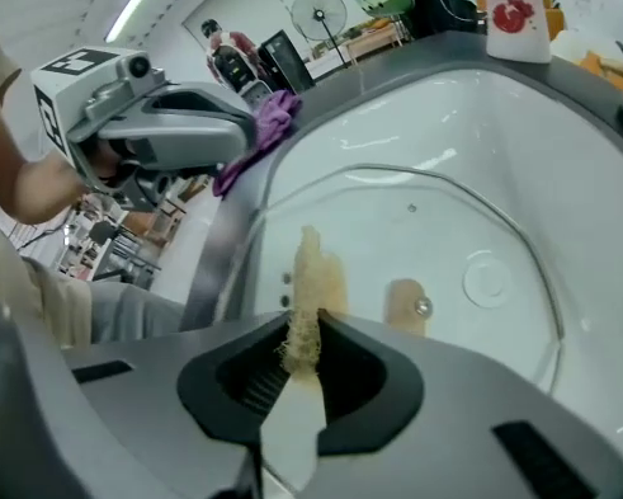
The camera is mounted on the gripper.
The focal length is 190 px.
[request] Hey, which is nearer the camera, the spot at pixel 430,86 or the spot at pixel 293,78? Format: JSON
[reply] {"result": "spot at pixel 430,86"}
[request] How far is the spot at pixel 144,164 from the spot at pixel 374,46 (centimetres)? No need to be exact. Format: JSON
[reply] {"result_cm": 408}
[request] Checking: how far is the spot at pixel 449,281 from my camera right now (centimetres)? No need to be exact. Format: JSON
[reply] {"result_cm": 19}
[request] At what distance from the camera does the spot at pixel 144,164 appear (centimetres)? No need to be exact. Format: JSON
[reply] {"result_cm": 9}
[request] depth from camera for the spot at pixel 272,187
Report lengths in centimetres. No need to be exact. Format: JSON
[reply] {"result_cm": 21}
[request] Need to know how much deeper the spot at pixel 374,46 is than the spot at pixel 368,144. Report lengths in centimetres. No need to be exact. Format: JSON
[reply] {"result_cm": 186}
